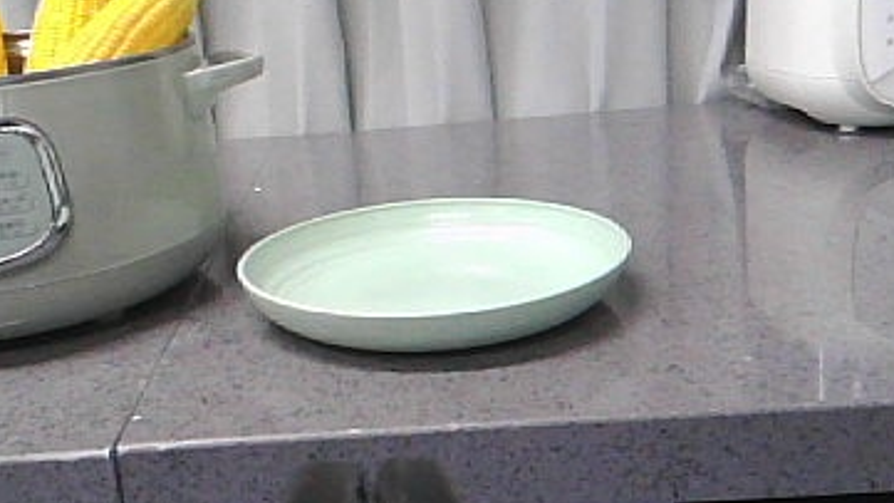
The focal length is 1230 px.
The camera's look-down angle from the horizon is 17°.
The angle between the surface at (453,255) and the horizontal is 9°.
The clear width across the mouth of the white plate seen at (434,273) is 7.3 inches.
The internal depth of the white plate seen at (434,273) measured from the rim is 0.9 inches.
